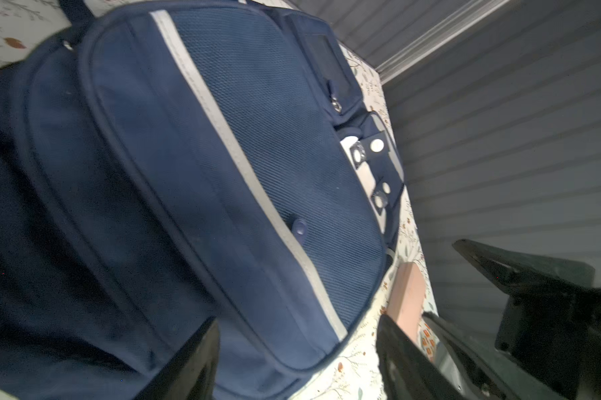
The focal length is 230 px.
Input: If the right half of the photo were blacked out, could you still see the part of the bag at (179, 136)?
1: no
2: yes
Output: 2: yes
Input: With the camera held level facing north, which way from centre lies the bag at (179, 136), east or west?
1: west
2: east
Output: 1: west
